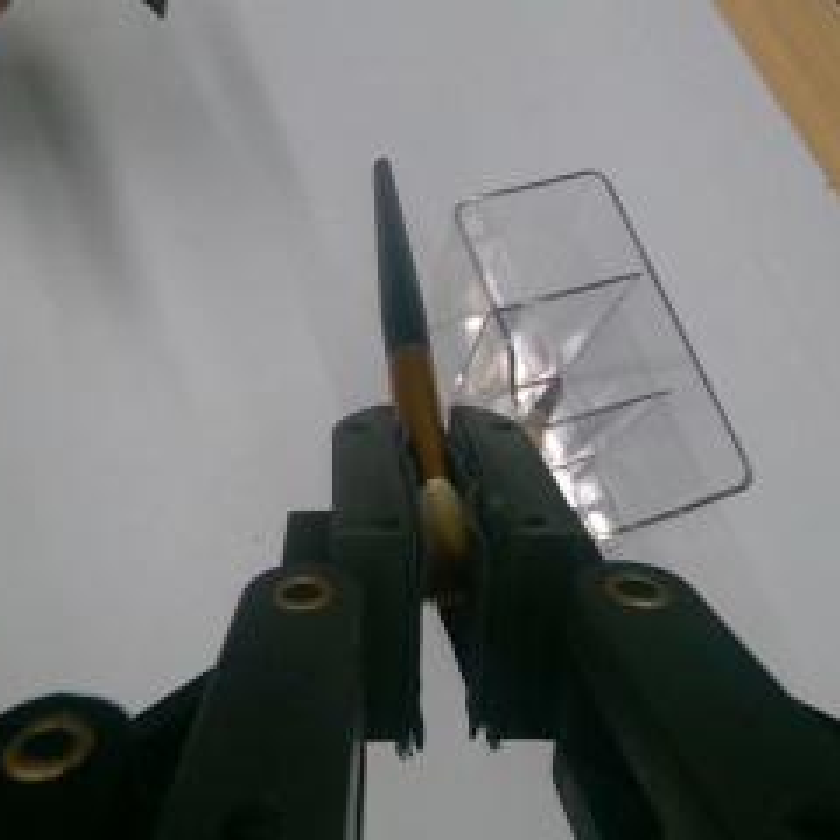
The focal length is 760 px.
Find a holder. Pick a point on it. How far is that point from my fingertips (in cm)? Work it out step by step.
Where the fingertips would meet: at (416, 464), depth ~ 11.2 cm
Holder: at (621, 372), depth ~ 30.3 cm
Forward = object depth - fingertip depth = 30.3 - 11.2 = 19.1 cm
Right of the fingertips ~ 9.7 cm
Down from the fingertips ~ -2.5 cm
Total distance = sqrt(forward**2 + right**2 + down**2) = sqrt(19.1**2 + 9.7**2 + (-2.5)**2) = 21.6 cm
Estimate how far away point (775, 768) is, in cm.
5.1
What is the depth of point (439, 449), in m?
0.117
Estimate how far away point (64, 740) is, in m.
0.058
